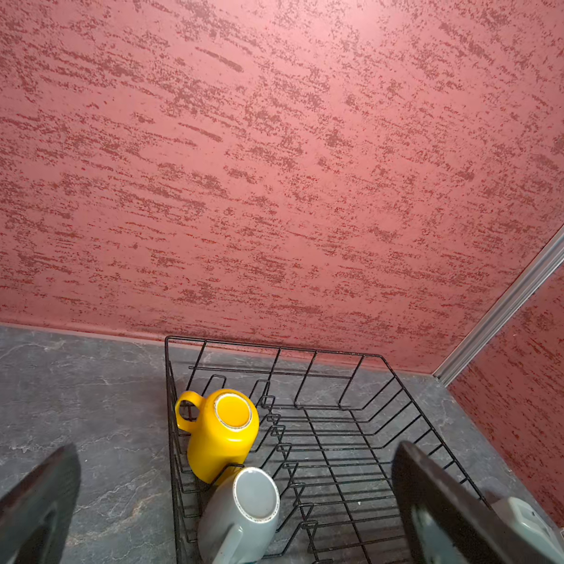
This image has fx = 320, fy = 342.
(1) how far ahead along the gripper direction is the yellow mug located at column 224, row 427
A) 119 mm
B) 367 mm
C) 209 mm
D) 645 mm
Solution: C
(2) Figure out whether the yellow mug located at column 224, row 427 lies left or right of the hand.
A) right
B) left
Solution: B
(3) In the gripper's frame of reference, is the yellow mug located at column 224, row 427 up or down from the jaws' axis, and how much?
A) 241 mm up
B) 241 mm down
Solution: B
